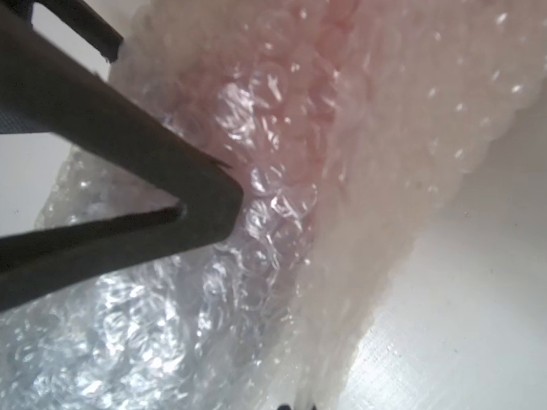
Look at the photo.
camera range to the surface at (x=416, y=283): 163 millimeters
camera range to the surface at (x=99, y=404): 114 millimeters
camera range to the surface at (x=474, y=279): 154 millimeters
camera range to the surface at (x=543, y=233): 144 millimeters
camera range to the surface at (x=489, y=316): 154 millimeters
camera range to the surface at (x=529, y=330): 149 millimeters
